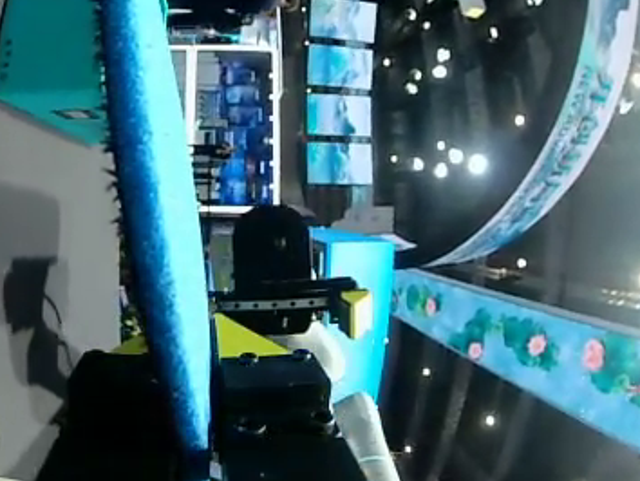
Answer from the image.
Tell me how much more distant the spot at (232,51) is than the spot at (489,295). 0.91 metres farther.
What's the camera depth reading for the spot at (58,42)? Around 0.28 metres.
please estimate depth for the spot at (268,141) 6.26 metres, roughly.
